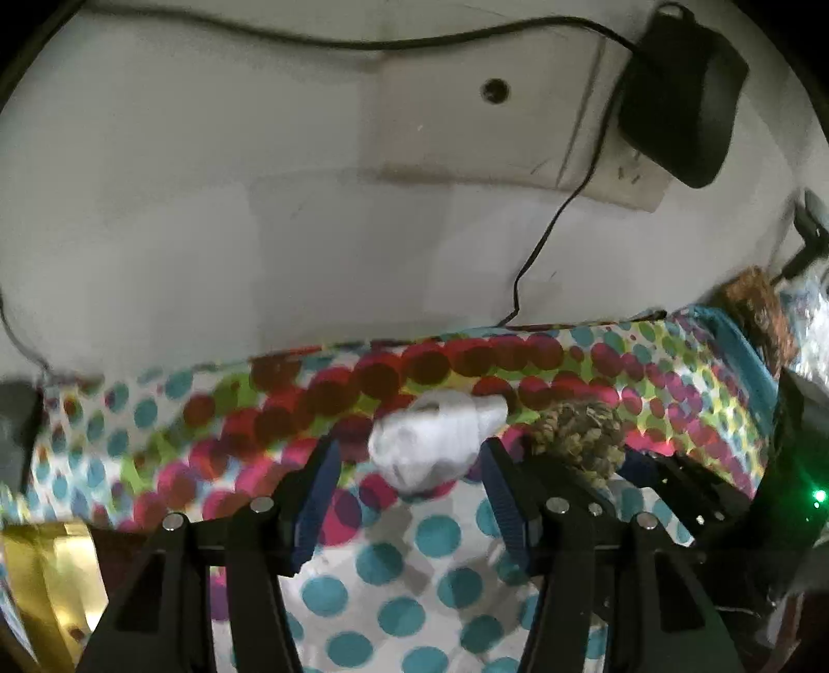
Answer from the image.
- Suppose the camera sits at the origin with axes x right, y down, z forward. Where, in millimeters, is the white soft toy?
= (8, 39, 137)
